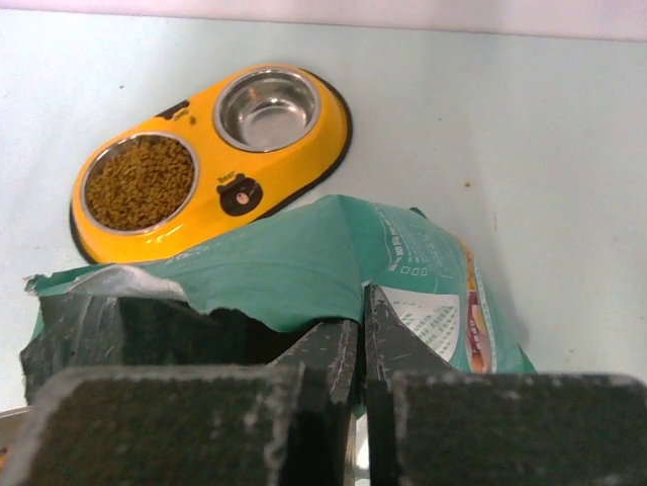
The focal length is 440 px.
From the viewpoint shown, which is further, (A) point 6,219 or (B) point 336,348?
(A) point 6,219

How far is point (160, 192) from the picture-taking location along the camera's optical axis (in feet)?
1.711

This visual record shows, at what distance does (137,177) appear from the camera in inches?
20.86

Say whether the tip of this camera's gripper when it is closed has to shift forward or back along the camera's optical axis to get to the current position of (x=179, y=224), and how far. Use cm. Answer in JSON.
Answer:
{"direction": "forward", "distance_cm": 35.4}

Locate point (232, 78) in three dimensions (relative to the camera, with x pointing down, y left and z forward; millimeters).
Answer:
(-213, 117, 578)

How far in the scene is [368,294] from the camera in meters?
0.130

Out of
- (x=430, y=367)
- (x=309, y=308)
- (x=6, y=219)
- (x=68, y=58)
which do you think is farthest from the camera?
(x=68, y=58)

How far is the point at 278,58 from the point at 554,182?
0.423 meters

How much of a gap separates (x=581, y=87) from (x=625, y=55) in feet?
0.309

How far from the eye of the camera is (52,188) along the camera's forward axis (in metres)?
0.593

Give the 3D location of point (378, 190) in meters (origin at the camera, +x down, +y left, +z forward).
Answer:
(-0.065, -0.070, 0.537)

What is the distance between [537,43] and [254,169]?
0.452 metres

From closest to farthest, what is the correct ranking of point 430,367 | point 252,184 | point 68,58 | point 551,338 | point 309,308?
point 430,367 < point 309,308 < point 551,338 < point 252,184 < point 68,58

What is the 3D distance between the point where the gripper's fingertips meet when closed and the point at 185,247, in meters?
0.403

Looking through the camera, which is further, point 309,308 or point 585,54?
point 585,54

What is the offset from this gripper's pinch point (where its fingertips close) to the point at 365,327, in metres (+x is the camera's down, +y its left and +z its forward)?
(0.003, 0.004, -0.044)

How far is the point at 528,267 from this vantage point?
1.559 feet

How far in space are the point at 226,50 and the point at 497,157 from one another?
42.4cm

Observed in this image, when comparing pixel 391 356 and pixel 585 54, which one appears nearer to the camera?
pixel 391 356

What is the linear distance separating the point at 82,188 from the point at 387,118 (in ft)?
1.259

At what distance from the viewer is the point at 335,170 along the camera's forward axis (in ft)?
1.824

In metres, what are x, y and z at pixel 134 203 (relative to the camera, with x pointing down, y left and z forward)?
(-0.046, 0.217, 0.526)

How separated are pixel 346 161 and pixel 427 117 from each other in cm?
12.7

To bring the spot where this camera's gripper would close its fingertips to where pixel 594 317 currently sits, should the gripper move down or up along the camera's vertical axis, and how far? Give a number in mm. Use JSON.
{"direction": "down", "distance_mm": 63}

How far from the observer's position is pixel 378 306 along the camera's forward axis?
0.118m

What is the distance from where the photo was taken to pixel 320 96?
1.810 feet

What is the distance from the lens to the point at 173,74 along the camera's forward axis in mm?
653
